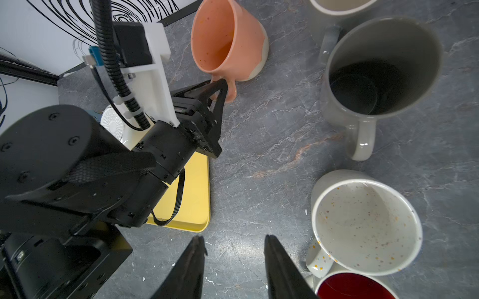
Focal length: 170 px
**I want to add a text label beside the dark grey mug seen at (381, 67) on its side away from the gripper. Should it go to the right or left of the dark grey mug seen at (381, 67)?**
Right.

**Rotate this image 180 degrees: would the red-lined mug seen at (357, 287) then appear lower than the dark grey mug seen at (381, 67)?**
No.

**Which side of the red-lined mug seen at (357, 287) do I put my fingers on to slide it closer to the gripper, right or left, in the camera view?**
Right.

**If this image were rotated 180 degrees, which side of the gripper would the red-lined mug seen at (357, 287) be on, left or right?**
Left.

